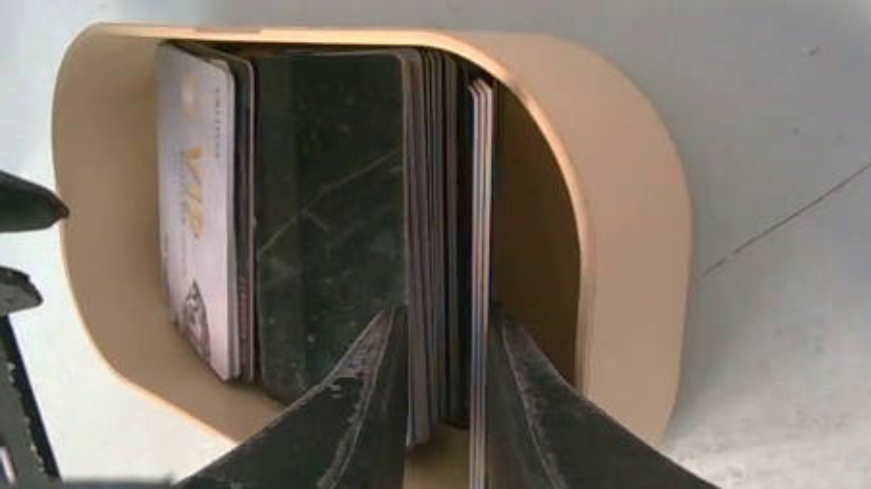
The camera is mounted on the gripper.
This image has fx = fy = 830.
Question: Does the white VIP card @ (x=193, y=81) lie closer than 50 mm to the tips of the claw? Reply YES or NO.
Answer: NO

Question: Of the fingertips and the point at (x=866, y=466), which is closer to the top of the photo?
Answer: The fingertips are closer to the top edge than the point at (x=866, y=466).

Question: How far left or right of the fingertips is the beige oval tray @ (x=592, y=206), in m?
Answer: About 0.022 m to the right, I think.

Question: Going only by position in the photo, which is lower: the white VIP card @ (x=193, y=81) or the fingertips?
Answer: In the photo, the fingertips appear lower than the white VIP card @ (x=193, y=81).

